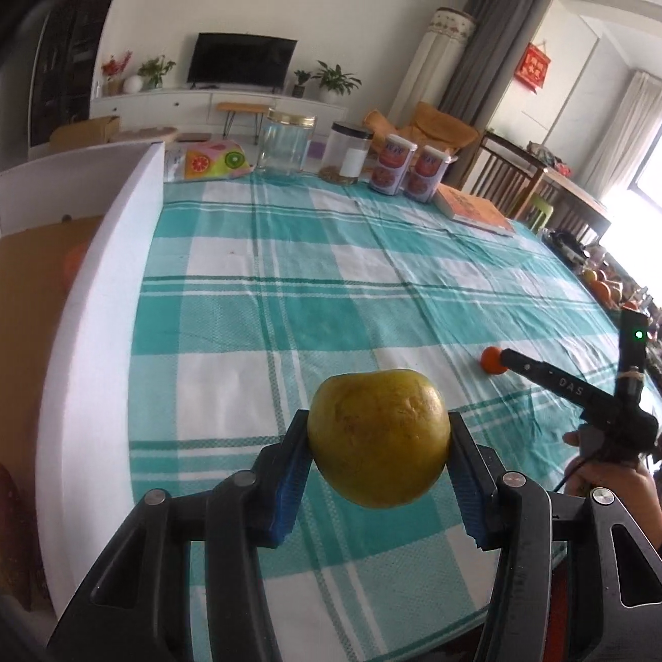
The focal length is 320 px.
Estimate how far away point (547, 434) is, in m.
0.304
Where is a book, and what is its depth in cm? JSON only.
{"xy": [472, 210], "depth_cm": 65.9}
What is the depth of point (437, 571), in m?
0.176
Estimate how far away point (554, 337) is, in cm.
45.6
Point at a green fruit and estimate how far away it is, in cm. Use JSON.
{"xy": [379, 431], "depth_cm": 9.1}
